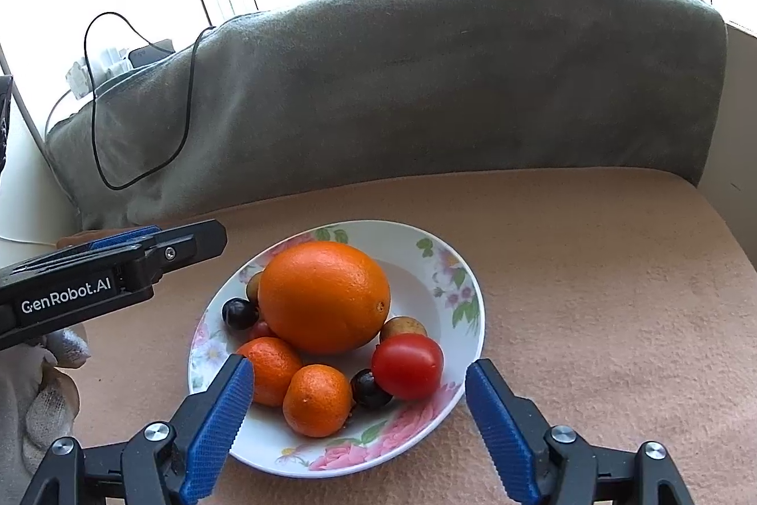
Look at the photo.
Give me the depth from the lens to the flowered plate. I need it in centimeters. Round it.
21 centimetres
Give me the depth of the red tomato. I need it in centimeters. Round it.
15 centimetres
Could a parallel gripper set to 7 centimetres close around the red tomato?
yes
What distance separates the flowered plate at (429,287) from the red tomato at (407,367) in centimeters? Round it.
7 centimetres
